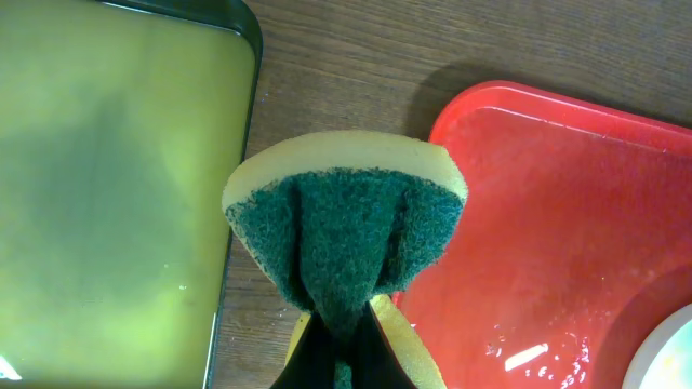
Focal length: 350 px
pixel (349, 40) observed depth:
23.2 centimetres
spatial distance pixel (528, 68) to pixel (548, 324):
19.4 centimetres
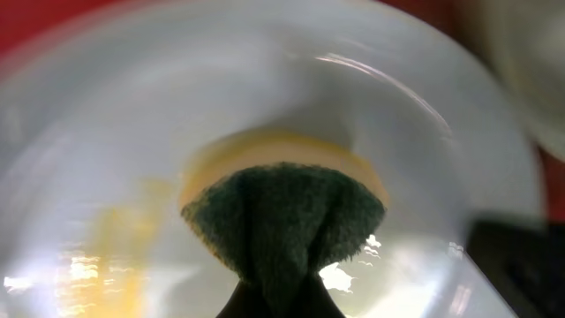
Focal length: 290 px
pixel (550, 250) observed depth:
9.2 centimetres
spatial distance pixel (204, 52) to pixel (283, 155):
3.6 centimetres
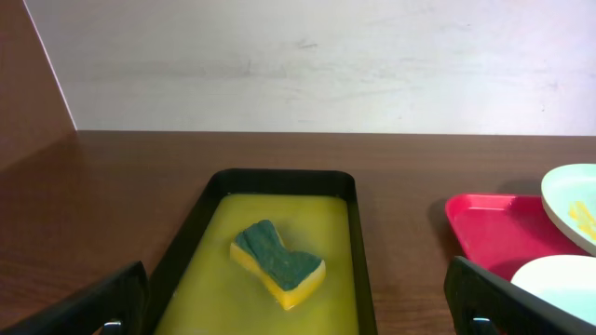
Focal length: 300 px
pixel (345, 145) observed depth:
57.5 centimetres
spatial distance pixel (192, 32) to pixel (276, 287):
49.0 centimetres
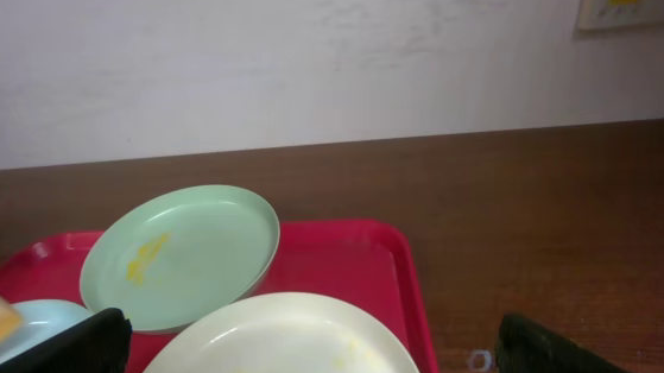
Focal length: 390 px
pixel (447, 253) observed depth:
37.2 centimetres
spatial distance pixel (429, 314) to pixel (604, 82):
49.0 centimetres
